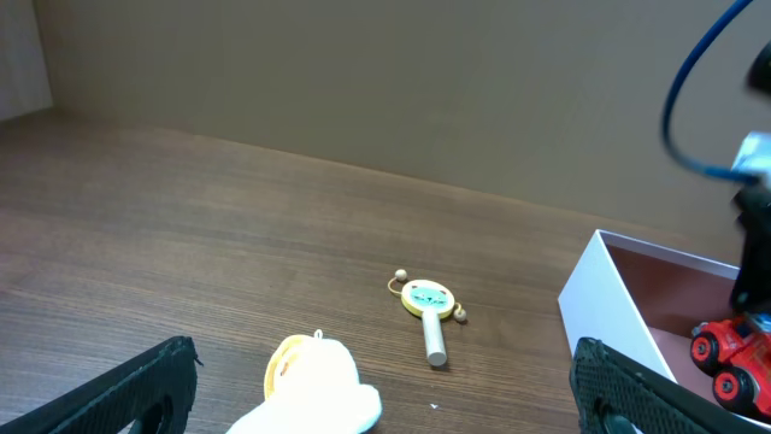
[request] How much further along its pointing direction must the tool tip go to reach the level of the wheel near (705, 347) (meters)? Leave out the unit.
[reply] 0.197
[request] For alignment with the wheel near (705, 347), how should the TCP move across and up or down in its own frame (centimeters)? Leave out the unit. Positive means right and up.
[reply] 29.2, -19.1
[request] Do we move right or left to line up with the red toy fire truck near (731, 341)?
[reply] right
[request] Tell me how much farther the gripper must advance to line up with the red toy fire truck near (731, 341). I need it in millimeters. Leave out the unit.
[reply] 181
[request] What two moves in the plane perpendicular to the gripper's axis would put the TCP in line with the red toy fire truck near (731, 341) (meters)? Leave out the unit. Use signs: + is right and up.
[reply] 0.295, -0.169
